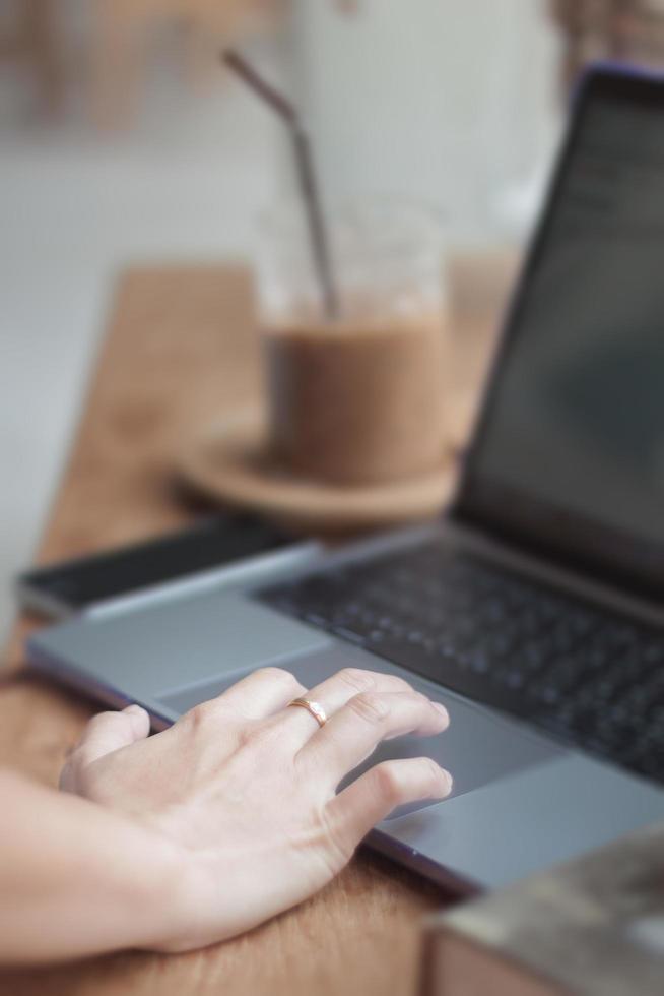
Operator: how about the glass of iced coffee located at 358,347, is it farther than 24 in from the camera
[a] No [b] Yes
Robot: [b]
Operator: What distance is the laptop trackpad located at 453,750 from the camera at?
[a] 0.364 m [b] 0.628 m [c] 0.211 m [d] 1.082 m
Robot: [b]
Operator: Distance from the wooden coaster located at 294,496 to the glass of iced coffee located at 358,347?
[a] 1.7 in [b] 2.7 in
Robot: [b]
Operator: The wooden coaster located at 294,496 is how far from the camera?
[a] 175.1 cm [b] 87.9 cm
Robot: [b]
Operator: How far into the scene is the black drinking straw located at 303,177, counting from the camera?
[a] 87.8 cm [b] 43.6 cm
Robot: [a]
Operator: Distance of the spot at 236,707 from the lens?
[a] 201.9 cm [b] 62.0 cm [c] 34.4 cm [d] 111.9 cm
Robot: [b]
